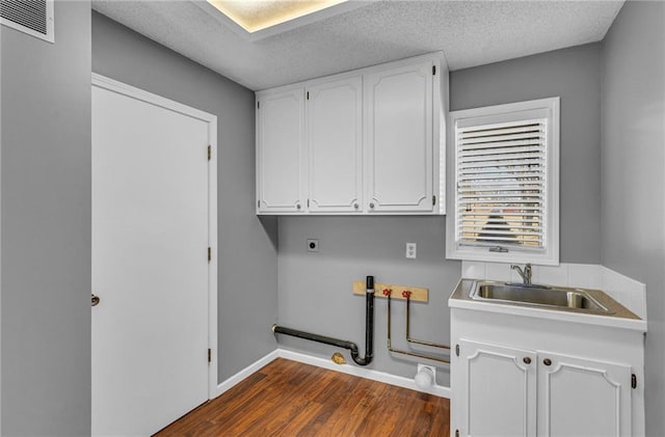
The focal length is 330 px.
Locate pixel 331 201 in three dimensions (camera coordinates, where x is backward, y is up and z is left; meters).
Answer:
(-2.47, 0.12, 0.00)

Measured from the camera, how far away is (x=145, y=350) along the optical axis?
201cm

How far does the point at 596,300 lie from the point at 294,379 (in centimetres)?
213

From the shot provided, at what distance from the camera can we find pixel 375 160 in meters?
2.30

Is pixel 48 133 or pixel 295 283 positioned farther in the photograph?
pixel 295 283

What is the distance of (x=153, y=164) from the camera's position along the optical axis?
2029 mm

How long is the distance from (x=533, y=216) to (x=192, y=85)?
243 centimetres

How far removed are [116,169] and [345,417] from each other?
205 cm

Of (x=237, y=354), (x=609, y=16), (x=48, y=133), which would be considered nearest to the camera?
(x=48, y=133)

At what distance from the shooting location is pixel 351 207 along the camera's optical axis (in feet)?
7.85

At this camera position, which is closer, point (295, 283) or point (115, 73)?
point (115, 73)

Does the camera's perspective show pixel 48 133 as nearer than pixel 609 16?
Yes

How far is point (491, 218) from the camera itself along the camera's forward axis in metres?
2.29

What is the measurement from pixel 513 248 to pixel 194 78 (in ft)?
8.02

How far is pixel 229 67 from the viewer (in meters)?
2.36

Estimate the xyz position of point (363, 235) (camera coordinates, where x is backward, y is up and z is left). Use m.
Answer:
(-2.74, -0.14, -0.25)

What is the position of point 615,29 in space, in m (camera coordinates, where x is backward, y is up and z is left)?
(-1.77, 1.00, -1.50)

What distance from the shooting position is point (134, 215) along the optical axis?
1.93 metres

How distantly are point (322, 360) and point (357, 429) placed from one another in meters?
0.86

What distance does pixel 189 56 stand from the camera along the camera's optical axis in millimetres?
2207

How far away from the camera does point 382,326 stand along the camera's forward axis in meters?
2.68

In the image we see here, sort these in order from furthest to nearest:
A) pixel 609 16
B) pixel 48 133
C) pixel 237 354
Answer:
pixel 237 354 → pixel 609 16 → pixel 48 133

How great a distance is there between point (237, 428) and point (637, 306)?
2249mm
